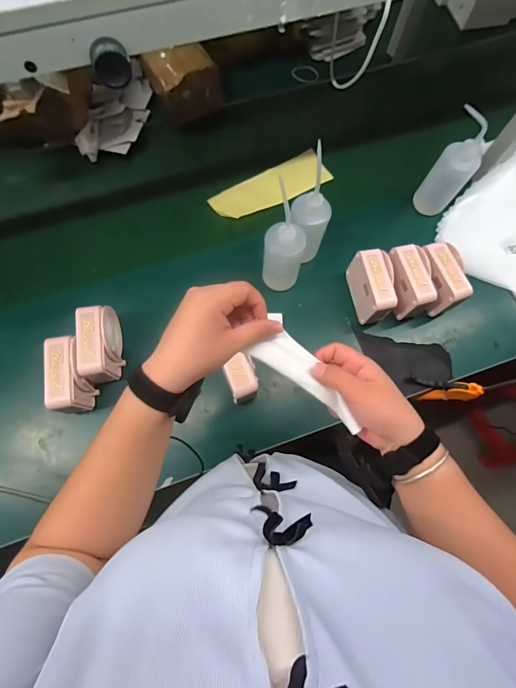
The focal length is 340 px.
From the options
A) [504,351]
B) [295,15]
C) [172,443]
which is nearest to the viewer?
[295,15]

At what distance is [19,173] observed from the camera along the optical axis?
82.5 centimetres

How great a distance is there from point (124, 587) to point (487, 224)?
0.928 meters

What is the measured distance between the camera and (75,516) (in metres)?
0.325

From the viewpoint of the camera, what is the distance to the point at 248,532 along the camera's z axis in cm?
25.4

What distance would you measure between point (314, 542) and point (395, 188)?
2.628 ft

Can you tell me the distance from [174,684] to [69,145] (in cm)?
97.8

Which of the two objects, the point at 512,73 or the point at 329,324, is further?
the point at 512,73

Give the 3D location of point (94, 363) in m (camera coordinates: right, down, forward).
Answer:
(-0.282, 0.034, 0.586)

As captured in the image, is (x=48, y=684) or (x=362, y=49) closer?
(x=48, y=684)

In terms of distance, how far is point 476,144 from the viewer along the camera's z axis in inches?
24.98

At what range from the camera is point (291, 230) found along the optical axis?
22.90 inches

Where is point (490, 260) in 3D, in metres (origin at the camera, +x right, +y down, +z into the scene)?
(0.527, -0.189, 0.771)

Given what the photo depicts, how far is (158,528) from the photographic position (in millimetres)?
271

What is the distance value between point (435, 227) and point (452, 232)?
42mm

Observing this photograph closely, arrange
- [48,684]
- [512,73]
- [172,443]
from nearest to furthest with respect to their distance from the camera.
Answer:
[48,684] → [172,443] → [512,73]

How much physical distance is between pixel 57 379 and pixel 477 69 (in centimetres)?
121.2

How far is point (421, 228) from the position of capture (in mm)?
776

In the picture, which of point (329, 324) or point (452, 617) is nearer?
point (452, 617)

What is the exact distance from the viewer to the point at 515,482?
4.165 feet

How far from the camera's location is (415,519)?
36.1 centimetres

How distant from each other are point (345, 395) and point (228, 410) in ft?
1.157

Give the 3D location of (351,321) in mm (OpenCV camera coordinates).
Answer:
(195, -47, 713)
